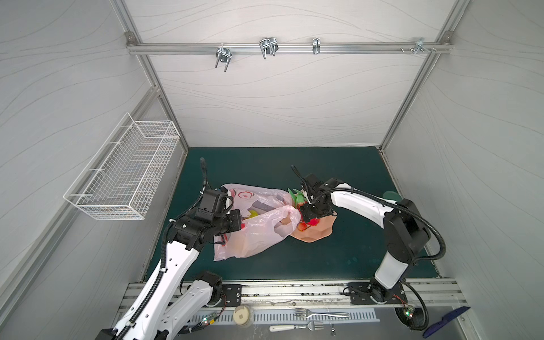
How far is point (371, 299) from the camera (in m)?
0.740
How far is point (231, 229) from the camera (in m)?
0.645
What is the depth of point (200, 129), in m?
1.161
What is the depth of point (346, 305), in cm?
73.7
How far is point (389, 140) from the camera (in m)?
1.211
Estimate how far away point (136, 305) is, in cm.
39.9
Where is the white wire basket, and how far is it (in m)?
(135, 158), 0.759 m
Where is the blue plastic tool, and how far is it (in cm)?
(426, 333), 68.6 cm
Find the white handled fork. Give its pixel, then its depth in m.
(313, 325), 0.699 m
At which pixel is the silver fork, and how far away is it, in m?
(308, 313), 0.699 m
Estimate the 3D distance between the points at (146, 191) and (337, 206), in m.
0.579
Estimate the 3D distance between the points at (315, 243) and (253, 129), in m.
0.692
